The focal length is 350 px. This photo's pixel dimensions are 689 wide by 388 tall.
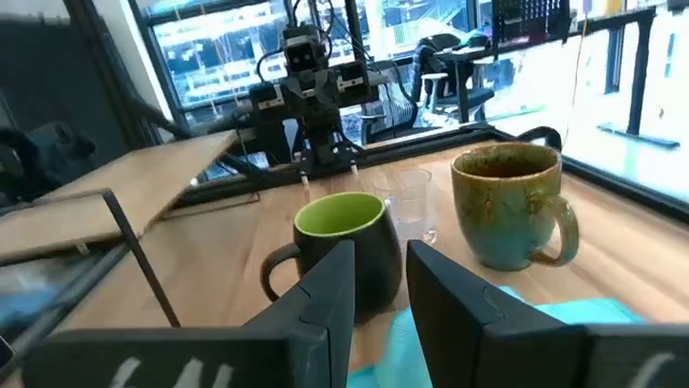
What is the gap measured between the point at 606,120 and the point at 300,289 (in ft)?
13.818

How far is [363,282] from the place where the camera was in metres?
0.303

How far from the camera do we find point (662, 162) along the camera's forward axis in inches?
93.67

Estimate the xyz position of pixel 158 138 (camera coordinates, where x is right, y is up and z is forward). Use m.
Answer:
(-0.369, 0.109, 0.666)

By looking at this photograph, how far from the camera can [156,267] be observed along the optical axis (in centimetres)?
52.4

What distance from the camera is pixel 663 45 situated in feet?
9.968

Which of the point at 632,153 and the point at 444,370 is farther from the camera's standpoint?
the point at 632,153

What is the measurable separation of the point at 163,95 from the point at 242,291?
3519mm

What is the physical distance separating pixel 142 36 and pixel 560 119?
4119 millimetres

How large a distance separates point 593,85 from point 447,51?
1.885 metres

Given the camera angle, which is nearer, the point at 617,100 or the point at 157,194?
the point at 157,194

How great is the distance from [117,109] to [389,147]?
543 millimetres

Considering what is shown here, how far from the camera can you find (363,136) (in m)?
2.592

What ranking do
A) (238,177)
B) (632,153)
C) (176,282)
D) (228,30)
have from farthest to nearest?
(228,30)
(632,153)
(238,177)
(176,282)

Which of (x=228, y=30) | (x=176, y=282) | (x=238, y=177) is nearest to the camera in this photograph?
(x=176, y=282)

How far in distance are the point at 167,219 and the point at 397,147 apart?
0.513 m

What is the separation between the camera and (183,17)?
3137 mm

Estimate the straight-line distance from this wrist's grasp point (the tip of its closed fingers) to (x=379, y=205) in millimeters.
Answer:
219

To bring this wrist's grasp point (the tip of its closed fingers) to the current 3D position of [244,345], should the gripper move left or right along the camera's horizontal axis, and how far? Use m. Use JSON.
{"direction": "left", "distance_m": 0.021}

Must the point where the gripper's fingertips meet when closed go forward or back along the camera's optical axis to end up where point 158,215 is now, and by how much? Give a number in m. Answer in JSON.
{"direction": "forward", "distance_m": 0.205}

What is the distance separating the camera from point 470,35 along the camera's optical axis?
2.588 m

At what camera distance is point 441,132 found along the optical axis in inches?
32.31

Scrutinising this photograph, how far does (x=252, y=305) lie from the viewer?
0.393 m

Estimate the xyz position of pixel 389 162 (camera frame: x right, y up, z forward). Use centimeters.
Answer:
(8.2, 7.2, 76.5)

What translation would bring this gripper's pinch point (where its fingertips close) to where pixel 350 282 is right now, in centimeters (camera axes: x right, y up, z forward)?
(-1.1, -0.2, -2.8)

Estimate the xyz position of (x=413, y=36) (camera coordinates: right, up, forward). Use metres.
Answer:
(0.610, 1.553, 3.400)

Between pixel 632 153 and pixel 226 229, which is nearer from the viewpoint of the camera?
pixel 226 229
